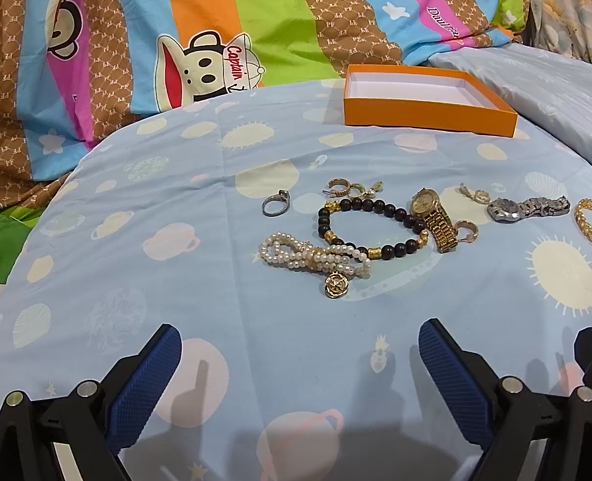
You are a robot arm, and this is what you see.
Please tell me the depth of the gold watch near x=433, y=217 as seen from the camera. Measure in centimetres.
18.6
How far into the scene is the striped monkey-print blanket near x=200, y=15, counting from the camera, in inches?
18.0
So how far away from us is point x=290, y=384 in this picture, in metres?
0.129
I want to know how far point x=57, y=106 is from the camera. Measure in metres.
0.453
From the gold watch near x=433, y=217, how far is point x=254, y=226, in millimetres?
124
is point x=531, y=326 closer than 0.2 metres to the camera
Yes.
